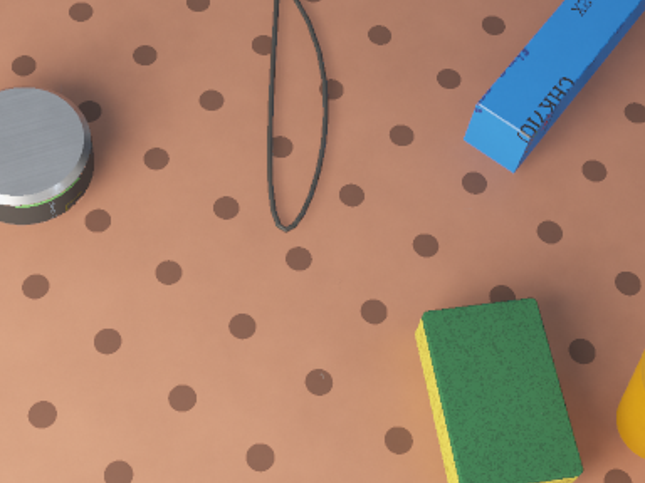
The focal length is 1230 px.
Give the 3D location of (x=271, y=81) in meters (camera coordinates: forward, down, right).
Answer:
(0.816, -0.107, -0.034)

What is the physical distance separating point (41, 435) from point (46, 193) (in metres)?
0.14

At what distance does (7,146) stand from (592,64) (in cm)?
37.6

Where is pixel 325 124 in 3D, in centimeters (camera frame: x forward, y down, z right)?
(80.5, -7.6, 0.2)

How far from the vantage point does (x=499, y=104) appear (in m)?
0.77

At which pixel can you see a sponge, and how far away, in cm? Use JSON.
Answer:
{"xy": [496, 401], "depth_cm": 70.2}

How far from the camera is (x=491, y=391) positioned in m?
0.70

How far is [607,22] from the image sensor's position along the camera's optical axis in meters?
0.81

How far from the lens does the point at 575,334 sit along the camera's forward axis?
76.0cm

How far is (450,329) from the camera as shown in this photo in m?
0.72

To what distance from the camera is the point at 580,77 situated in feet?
2.60

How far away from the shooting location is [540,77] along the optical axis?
78.4 cm

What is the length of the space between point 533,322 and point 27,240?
30.9 centimetres

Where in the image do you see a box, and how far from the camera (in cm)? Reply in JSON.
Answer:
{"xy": [566, 51], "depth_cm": 79.5}

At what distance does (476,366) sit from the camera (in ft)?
2.33
